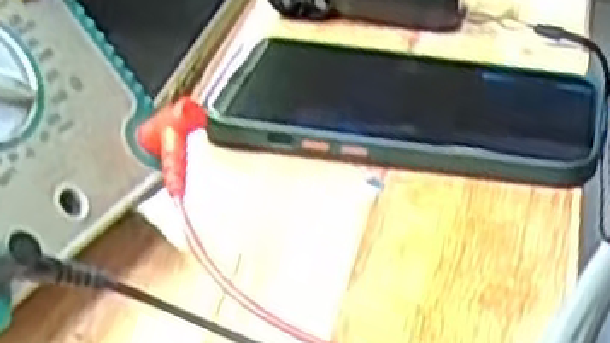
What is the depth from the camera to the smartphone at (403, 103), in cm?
46.2
